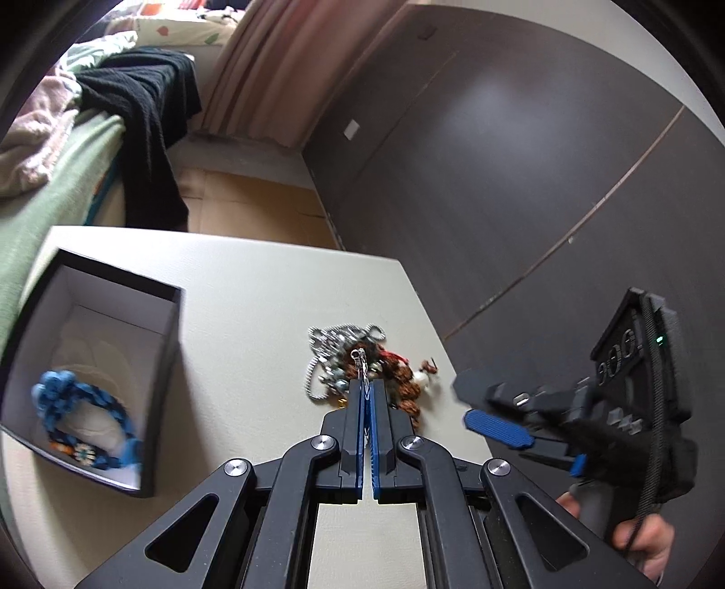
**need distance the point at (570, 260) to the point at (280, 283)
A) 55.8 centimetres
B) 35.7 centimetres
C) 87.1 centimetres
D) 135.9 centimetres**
A) 55.8 centimetres

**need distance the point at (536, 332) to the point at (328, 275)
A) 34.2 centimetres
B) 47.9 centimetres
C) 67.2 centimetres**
B) 47.9 centimetres

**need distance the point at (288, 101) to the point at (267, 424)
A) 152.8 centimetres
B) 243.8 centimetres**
A) 152.8 centimetres

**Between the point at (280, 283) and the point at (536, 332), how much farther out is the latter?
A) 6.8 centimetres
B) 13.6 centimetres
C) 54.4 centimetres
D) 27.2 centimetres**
D) 27.2 centimetres

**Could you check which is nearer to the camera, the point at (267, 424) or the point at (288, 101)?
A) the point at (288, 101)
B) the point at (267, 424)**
B) the point at (267, 424)

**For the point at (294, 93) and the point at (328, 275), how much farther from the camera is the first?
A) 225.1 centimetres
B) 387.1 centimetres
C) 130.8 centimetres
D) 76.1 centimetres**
D) 76.1 centimetres

